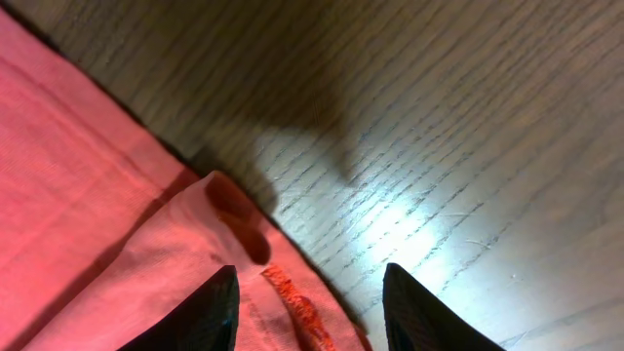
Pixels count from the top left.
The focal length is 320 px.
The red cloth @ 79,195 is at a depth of 4.7 inches.
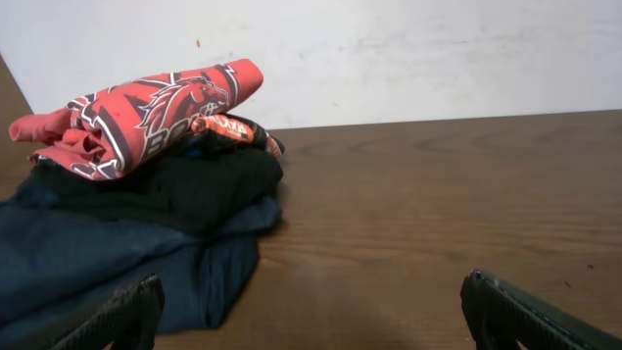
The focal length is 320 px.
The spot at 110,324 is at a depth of 2.8 inches.
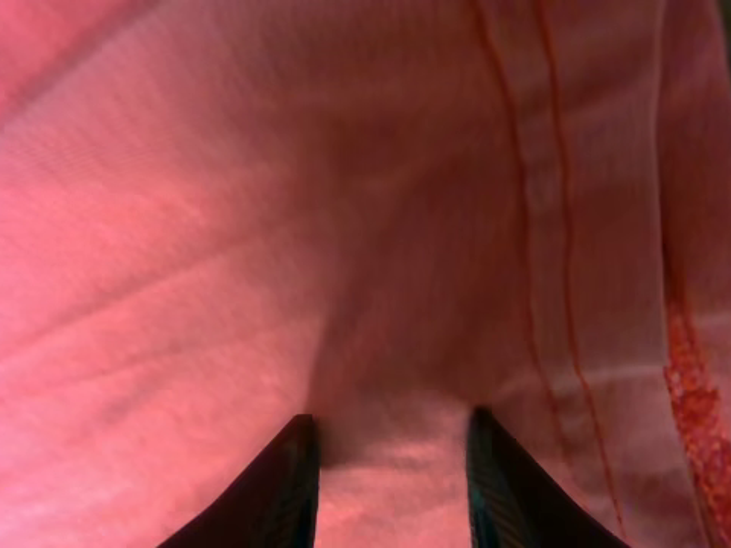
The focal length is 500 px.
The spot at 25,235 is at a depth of 4.2 inches.
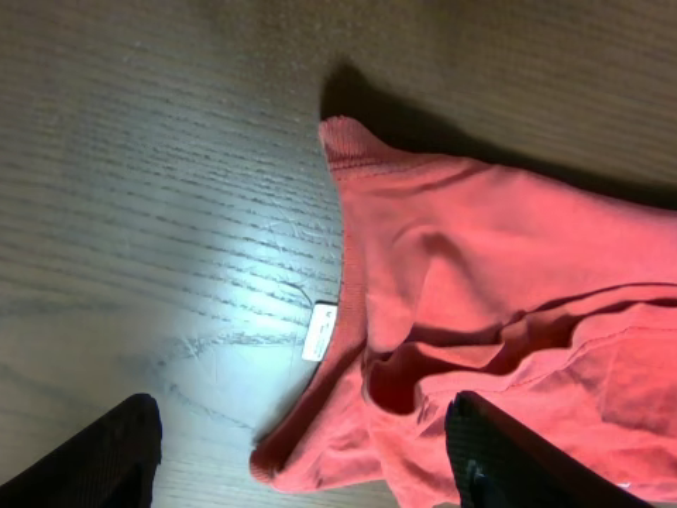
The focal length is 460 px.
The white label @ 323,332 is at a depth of 8.1 inches.
